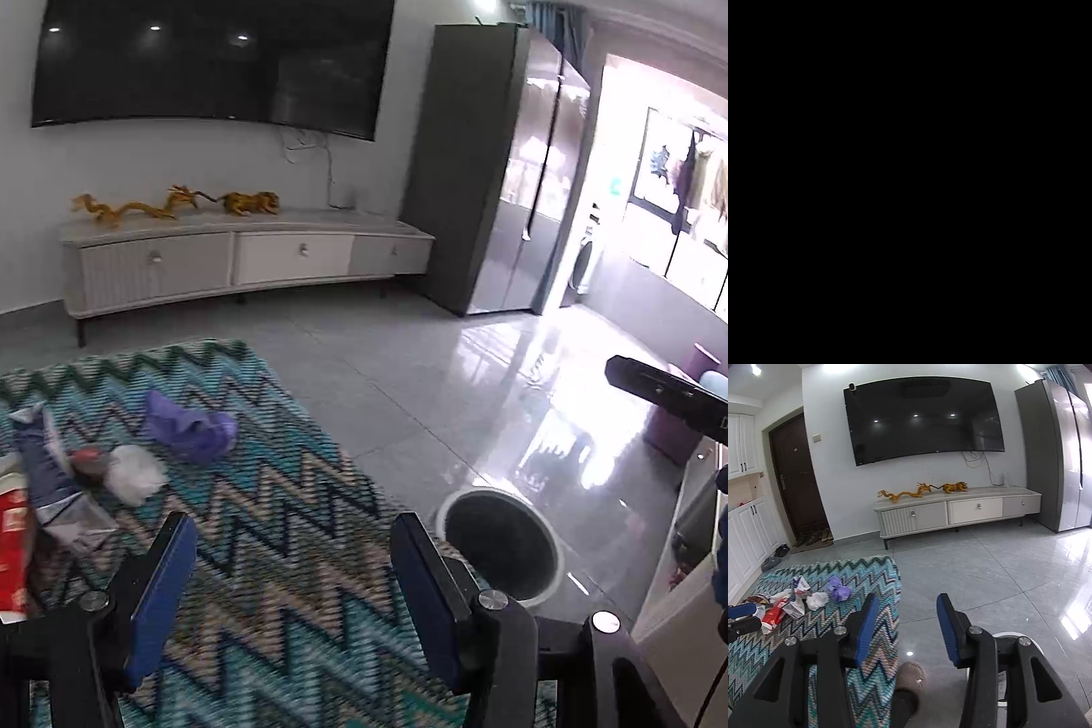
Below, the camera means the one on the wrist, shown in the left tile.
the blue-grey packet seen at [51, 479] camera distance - 21.6 cm
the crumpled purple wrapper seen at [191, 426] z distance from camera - 30.6 cm
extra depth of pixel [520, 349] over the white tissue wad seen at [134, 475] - 182.8 cm
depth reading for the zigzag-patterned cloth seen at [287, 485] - 32.6 cm
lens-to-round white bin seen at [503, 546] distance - 69.1 cm
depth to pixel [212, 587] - 22.9 cm
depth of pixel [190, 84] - 118.6 cm
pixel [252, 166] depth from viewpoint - 159.3 cm
